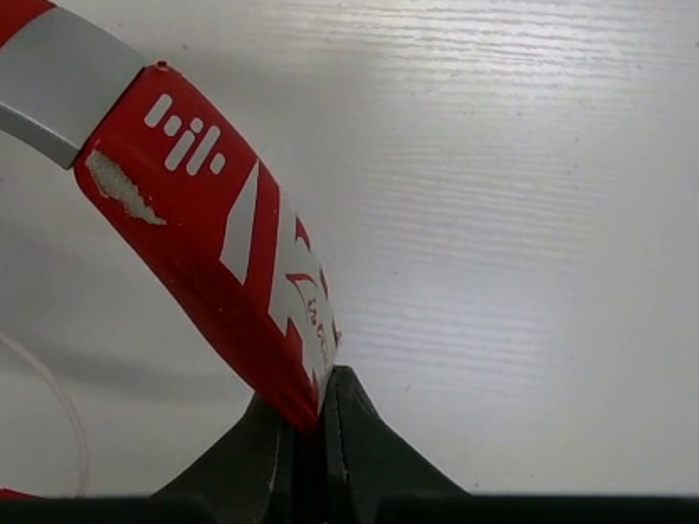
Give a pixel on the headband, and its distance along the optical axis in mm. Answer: (x=214, y=212), 91 mm
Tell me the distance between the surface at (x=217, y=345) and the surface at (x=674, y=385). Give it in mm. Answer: approx. 290 mm
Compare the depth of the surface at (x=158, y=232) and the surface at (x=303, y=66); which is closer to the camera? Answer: the surface at (x=158, y=232)
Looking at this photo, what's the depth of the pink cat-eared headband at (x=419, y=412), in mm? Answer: can't see any pink cat-eared headband
